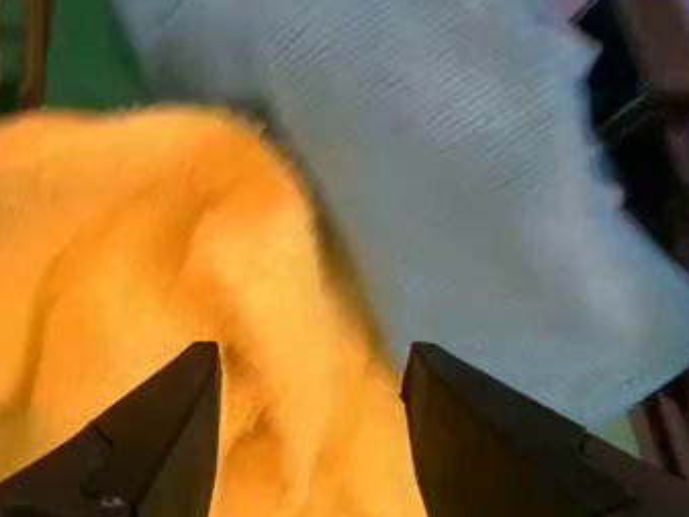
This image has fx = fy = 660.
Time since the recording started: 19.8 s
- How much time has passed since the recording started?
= 19.8 seconds have passed since the recording started.
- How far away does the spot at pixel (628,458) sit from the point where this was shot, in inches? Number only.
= 2.8
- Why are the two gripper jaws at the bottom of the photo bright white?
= They aren't white; the gripper jaws are dark.
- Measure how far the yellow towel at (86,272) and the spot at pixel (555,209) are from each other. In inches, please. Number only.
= 4.7
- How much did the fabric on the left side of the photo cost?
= The photo can't show what the fabric cost, so I can't tell.
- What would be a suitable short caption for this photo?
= Gripper over orange and pale blue cloths
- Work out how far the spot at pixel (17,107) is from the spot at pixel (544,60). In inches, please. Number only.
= 6.2
